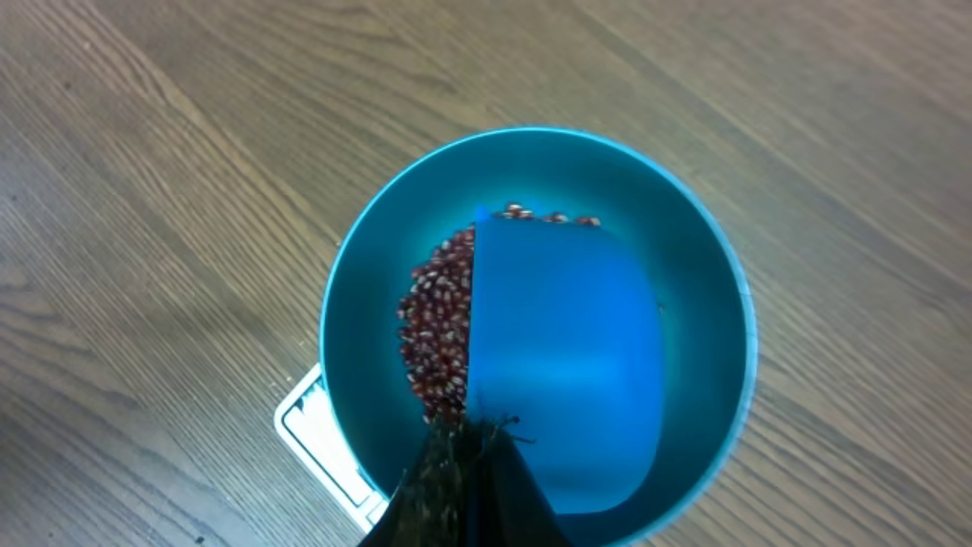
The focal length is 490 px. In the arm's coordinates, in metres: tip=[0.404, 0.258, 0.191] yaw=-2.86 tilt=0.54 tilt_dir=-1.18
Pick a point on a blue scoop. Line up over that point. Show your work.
Blue scoop: pixel (565, 331)
Going straight down, the gripper lands at: (503, 366)
Offset right in the image ≈ 0.017 m
Offset up in the image ≈ 0.023 m
Image right, in the arm's axes = (cos(yaw), sin(yaw)) = (cos(-2.86), sin(-2.86)) = (-0.961, -0.278)
Image up, in the arm's axes = (-sin(yaw), cos(yaw)) = (0.278, -0.961)
Move = offset right × image right + offset up × image up = 0.017 × (-0.961, -0.278) + 0.023 × (0.278, -0.961) = (-0.010, -0.027) m
Target = tip + move = (0.404, 0.258) + (-0.010, -0.027) = (0.394, 0.231) m
Length of the move = √((-0.010)² + (-0.027)²) = 0.029 m
Already lined up (within 0.02 m)? 0.029 ≥ 0.02, so no
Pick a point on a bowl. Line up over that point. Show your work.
Bowl: pixel (549, 167)
Going straight down, the gripper lands at: (503, 366)
Offset right in the image ≈ 0.021 m
Offset up in the image ≈ 0.095 m
Image right, in the arm's axes = (cos(yaw), sin(yaw)) = (cos(-2.86), sin(-2.86)) = (-0.961, -0.278)
Image up, in the arm's axes = (-sin(yaw), cos(yaw)) = (0.278, -0.961)
Move = offset right × image right + offset up × image up = 0.021 × (-0.961, -0.278) + 0.095 × (0.278, -0.961) = (0.006, -0.097) m
Target = tip + move = (0.404, 0.258) + (0.006, -0.097) = (0.410, 0.161) m
Length of the move = √(0.006² + (-0.097)²) = 0.097 m
Already lined up (within 0.02 m)? 0.097 ≥ 0.02, so no
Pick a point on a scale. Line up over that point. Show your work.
Scale: pixel (306, 423)
Going straight down, the gripper lands at: (503, 366)
Offset right in the image ≈ -0.113 m
Offset up in the image ≈ -0.033 m
Image right, in the arm's axes = (cos(yaw), sin(yaw)) = (cos(-2.86), sin(-2.86)) = (-0.961, -0.278)
Image up, in the arm's axes = (-sin(yaw), cos(yaw)) = (0.278, -0.961)
Move = offset right × image right + offset up × image up = -0.113 × (-0.961, -0.278) + (-0.033) × (0.278, -0.961) = (0.099, 0.063) m
Target = tip + move = (0.404, 0.258) + (0.099, 0.063) = (0.503, 0.321) m
Length of the move = √(0.099² + 0.063²) = 0.117 m
Already lined up (within 0.02 m)? 0.117 ≥ 0.02, so no
